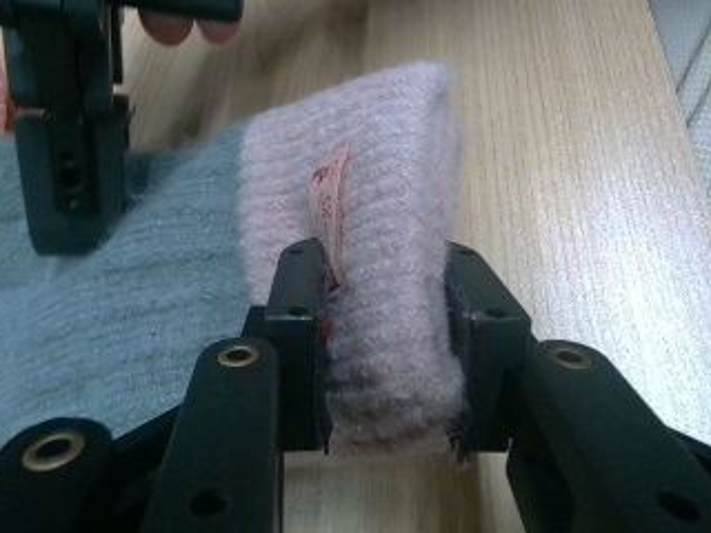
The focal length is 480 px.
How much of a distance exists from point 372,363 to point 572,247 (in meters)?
0.064

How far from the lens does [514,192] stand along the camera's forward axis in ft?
0.428

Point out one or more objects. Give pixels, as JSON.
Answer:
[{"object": "pale pink cuff", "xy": [383, 167]}]

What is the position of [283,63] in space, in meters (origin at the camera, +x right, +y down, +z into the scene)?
(-0.027, -0.076, 0.180)

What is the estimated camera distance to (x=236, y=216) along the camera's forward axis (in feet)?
0.398

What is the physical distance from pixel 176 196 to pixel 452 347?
0.090 meters

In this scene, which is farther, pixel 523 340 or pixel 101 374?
pixel 101 374

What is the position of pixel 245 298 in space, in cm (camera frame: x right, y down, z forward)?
(-2.4, 0.7, 10.6)

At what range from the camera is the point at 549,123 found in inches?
5.41

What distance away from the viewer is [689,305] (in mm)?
107

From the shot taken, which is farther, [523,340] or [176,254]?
[176,254]

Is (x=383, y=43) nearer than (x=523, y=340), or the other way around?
(x=523, y=340)

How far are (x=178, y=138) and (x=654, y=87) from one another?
15.3 centimetres

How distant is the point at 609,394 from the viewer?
0.208 feet

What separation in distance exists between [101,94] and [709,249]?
0.476ft

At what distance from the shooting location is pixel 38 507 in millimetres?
47

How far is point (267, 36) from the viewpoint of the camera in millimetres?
190

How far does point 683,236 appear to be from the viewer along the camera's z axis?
0.375ft
